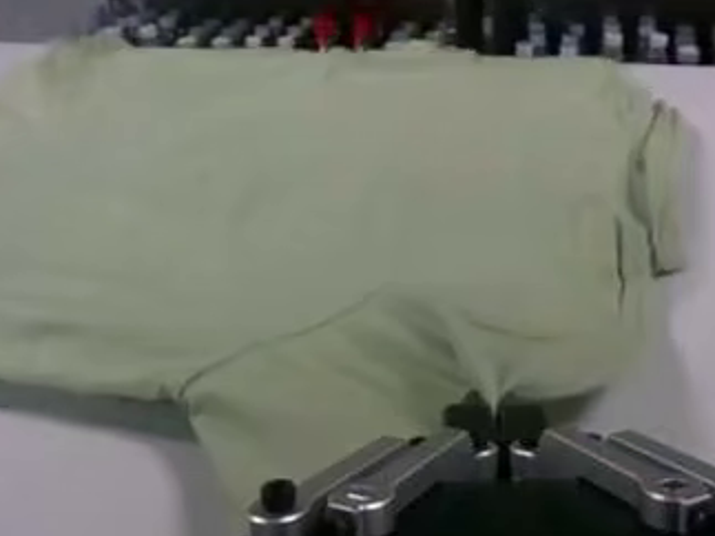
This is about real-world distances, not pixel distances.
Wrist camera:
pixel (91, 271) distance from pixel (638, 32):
1.23 m
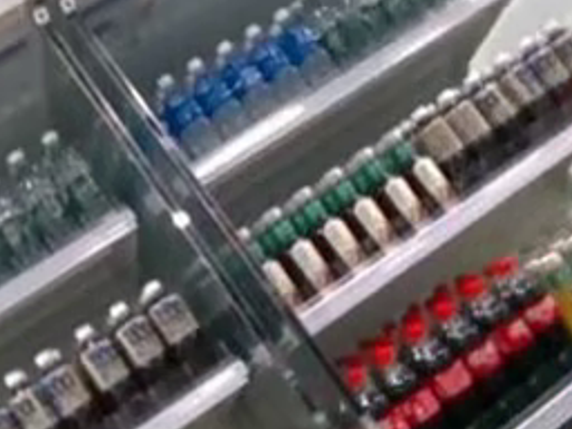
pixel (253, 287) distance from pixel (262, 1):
0.74 m
